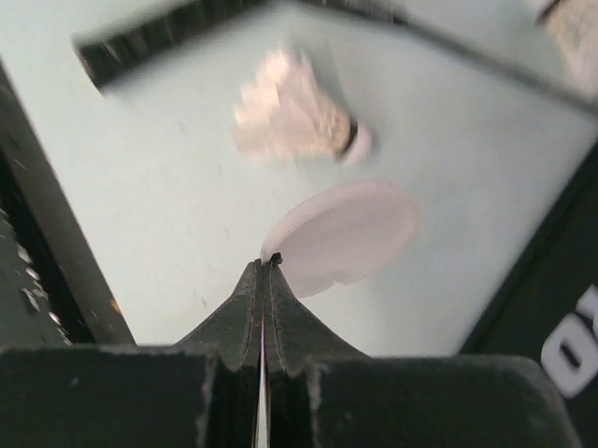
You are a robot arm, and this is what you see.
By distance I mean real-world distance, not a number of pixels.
**Question:** How far is point (57, 31) to point (582, 49)? A rough figure will do.
**Answer:** 316 millimeters

**Question:** What distance separates point (562, 195) from point (211, 215)? A rough figure will do.
**Answer:** 248 millimeters

**Question:** From this vantage point, how far off is point (562, 195)? A rough figure will do.
**Answer:** 299 millimeters

**Question:** Is point (582, 49) in excess of 200 millimeters from the lens?
**Answer:** Yep

**Question:** How far do you reckon point (111, 296) is from point (204, 113)? A rough figure will do.
**Answer:** 143 millimeters

